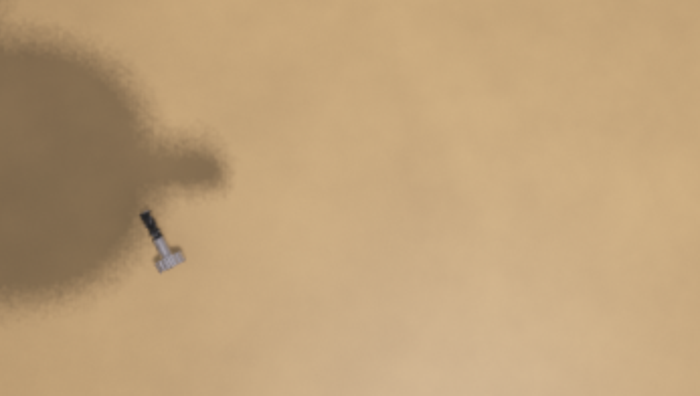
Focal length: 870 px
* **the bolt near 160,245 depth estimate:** 394 millimetres
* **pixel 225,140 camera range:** 407 millimetres
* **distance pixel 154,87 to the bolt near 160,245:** 70 millimetres
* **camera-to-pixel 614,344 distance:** 408 millimetres
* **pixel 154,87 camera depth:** 407 millimetres
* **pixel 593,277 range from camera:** 410 millimetres
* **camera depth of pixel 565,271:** 410 millimetres
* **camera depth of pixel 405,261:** 407 millimetres
